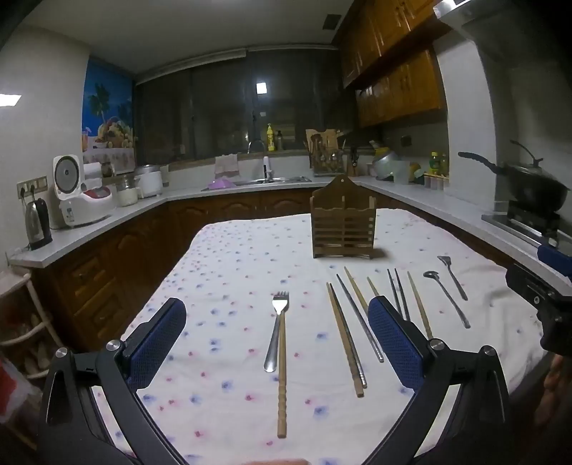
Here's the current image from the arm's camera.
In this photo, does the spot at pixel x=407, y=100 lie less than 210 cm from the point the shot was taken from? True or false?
True.

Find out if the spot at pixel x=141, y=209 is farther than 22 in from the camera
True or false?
True.

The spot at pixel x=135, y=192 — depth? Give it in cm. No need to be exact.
138 cm.

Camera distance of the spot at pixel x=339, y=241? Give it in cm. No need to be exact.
48 cm.

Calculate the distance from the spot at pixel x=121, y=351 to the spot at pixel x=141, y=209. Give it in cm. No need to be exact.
136 cm.

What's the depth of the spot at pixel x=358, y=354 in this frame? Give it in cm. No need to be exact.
23 cm.

